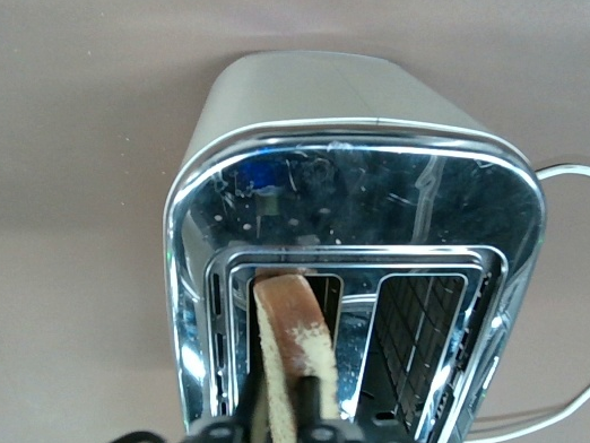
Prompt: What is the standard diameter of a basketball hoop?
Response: 18 inches (about 46 centimetres).

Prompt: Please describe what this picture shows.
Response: A gripper is holding a slice of bread at one of the slots of a shiny, metal-topped toaster that stands on a plain brownish surface.

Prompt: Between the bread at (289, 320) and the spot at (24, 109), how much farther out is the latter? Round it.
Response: about 6 inches

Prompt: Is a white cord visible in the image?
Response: Yes, a white cord is visible on the right side of the image.

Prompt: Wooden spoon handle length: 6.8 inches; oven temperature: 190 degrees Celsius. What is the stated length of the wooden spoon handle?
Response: The stated length of the wooden spoon handle is 6.8 inches.

